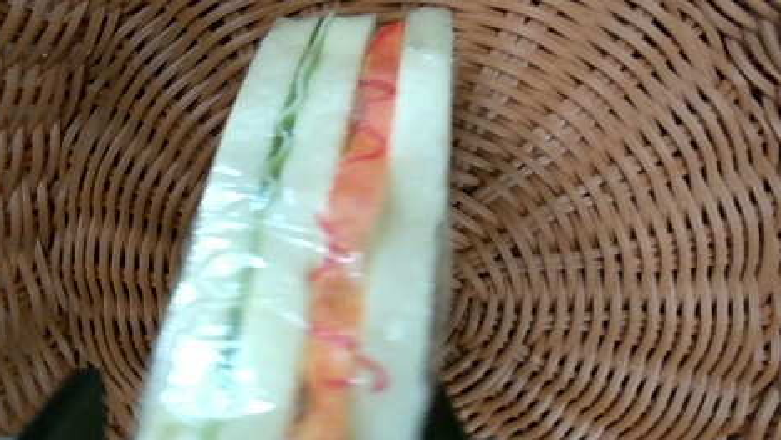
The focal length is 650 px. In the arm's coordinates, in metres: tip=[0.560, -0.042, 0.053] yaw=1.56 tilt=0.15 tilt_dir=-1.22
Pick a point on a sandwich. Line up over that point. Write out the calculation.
Sandwich: at (311, 327)
Spot straight below the gripper: (259, 390)
Gap right in the picture ~ 0.019 m
Gap up in the picture ~ 0.035 m
Picture right, in the arm's axes = (cos(yaw), sin(yaw)) = (cos(1.56), sin(1.56)) = (0.011, 1.000)
Picture up, in the arm's axes = (-sin(yaw), cos(yaw)) = (-1.000, 0.011)
Move = gap right * picture right + gap up * picture up = 0.019 * (0.011, 1.000) + 0.035 * (-1.000, 0.011) = (-0.035, 0.019) m
Goal = tip + move = (0.560, -0.042) + (-0.035, 0.019) = (0.525, -0.023) m
Length of the move = sqrt((-0.035)**2 + 0.019**2) = 0.040 m
Lined up already (within 0.02 m)? 0.040 >= 0.02, so no
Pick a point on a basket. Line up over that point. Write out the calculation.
Basket: at (638, 193)
Spot straight below the gripper: (259, 390)
Gap right in the picture ~ 0.100 m
Gap up in the picture ~ 0.044 m
Picture right, in the arm's axes = (cos(yaw), sin(yaw)) = (cos(1.56), sin(1.56)) = (0.011, 1.000)
Picture up, in the arm's axes = (-sin(yaw), cos(yaw)) = (-1.000, 0.011)
Move = gap right * picture right + gap up * picture up = 0.100 * (0.011, 1.000) + 0.044 * (-1.000, 0.011) = (-0.043, 0.100) m
Goal = tip + move = (0.560, -0.042) + (-0.043, 0.100) = (0.517, 0.058) m
Length of the move = sqrt((-0.043)**2 + 0.100**2) = 0.109 m
Lined up already (within 0.02 m)? 0.109 >= 0.02, so no
